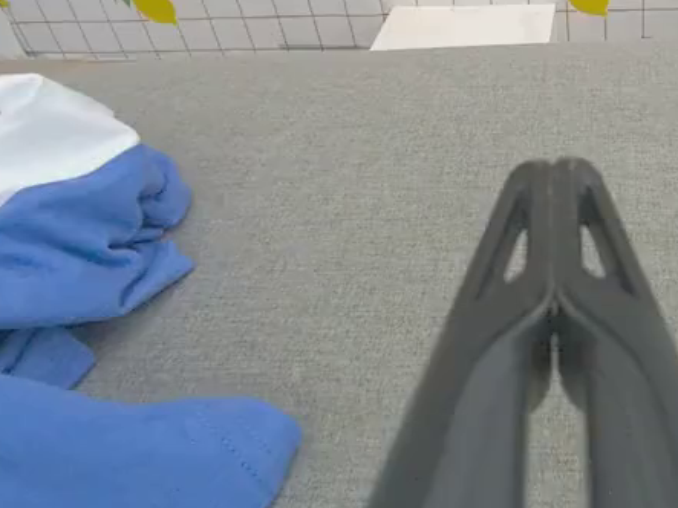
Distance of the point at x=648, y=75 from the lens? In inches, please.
14.8 inches
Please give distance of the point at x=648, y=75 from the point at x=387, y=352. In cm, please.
21.7 centimetres
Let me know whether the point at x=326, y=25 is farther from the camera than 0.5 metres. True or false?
True
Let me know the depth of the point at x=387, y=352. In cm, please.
28.4 centimetres
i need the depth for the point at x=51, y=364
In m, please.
0.303 metres
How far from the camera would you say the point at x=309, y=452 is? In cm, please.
26.5 centimetres
